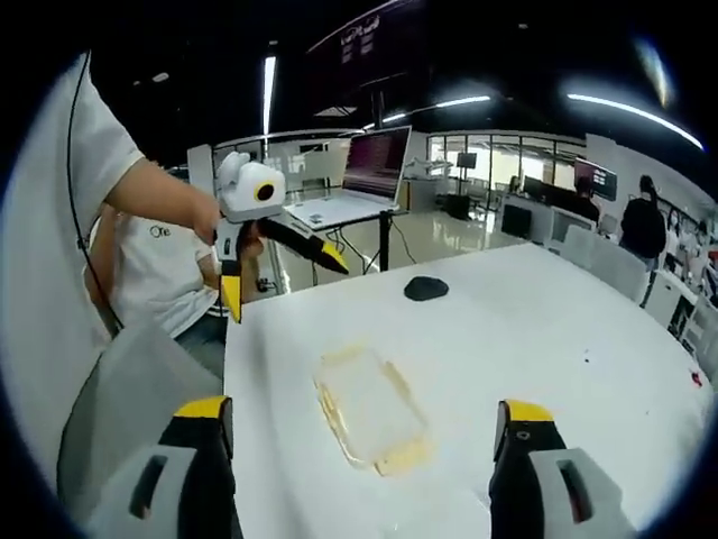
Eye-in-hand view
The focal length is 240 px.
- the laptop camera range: 70 centimeters
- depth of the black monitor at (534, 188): 330 centimeters
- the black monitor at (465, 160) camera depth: 415 centimeters
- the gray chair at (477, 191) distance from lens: 487 centimeters
